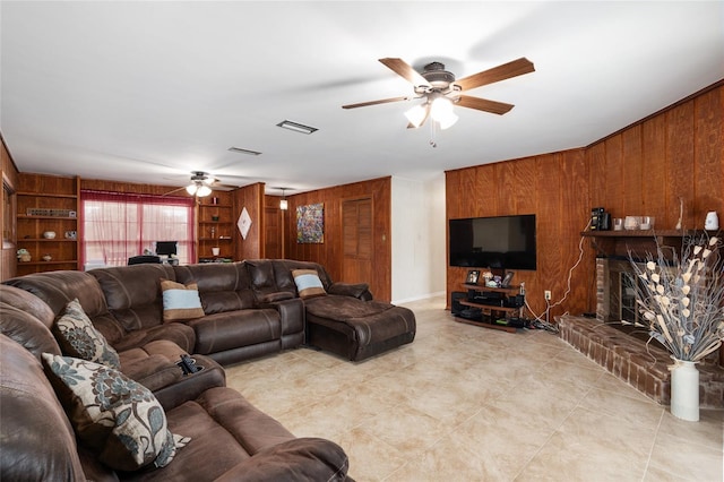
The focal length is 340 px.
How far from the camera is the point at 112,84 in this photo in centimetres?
256

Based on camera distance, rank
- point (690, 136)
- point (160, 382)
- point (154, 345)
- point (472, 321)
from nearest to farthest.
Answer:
point (160, 382) → point (154, 345) → point (690, 136) → point (472, 321)

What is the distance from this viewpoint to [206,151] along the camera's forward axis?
180 inches

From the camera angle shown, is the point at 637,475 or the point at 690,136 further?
the point at 690,136

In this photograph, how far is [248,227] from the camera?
23.8 ft

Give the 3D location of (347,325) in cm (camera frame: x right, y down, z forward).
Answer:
(-15, 87, 349)

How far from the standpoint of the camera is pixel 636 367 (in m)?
2.86

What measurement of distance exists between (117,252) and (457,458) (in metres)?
7.30

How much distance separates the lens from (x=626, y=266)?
12.1 feet

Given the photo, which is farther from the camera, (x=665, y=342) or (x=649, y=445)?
(x=665, y=342)

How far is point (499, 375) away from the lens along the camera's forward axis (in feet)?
10.3

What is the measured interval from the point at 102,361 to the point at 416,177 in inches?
224

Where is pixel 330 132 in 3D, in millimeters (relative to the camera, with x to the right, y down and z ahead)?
(-347, -1205, 3771)

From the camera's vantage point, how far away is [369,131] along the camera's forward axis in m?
3.75

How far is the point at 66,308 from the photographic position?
6.49ft

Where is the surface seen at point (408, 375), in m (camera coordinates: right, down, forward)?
(0.44, 1.25, 3.17)

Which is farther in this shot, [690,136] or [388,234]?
[388,234]

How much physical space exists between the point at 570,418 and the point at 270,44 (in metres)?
3.21

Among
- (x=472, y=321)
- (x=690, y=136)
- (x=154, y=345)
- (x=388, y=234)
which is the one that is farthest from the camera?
(x=388, y=234)

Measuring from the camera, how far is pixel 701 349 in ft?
7.77

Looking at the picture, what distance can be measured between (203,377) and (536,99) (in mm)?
3234

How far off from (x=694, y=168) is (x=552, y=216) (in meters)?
1.90

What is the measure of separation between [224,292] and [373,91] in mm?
2796
